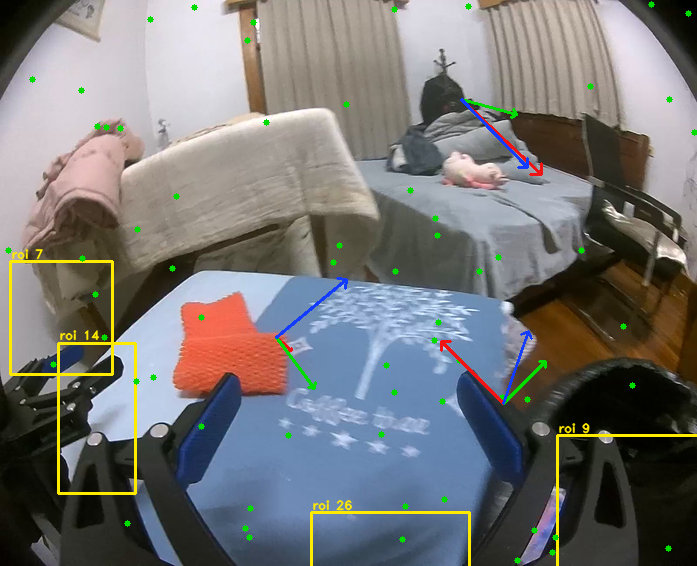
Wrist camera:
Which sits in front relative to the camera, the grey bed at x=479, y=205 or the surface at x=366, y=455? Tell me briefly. The surface at x=366, y=455.
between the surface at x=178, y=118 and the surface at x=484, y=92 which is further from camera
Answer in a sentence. The farther one is the surface at x=484, y=92.
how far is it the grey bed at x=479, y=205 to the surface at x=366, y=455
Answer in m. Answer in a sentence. They're about 0.86 metres apart.
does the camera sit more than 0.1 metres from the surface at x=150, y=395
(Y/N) Y.
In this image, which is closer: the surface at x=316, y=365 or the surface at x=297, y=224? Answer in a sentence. The surface at x=316, y=365 is closest.
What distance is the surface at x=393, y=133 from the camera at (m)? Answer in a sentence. That's 2.42 metres.
